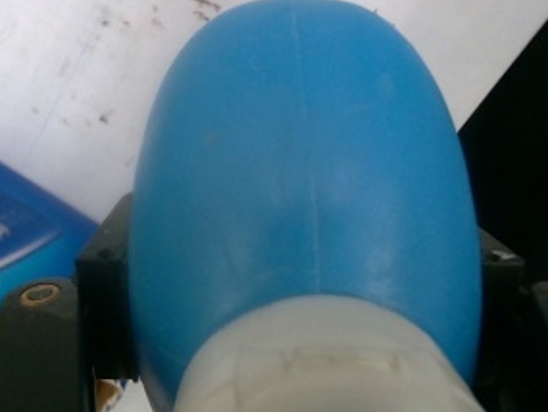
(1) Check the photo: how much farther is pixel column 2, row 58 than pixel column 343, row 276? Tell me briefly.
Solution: Estimated 254 mm.
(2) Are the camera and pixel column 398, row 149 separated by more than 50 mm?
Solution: Yes
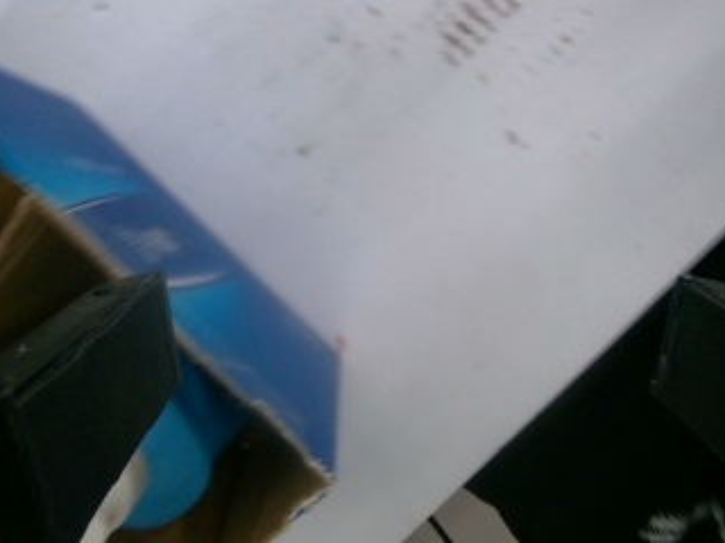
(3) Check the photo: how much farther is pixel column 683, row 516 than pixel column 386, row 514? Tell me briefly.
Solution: Estimated 75 mm.
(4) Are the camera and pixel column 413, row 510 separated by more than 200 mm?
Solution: Yes
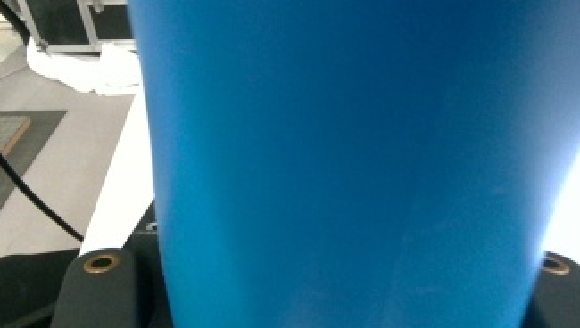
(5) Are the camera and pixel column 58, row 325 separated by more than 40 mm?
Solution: Yes
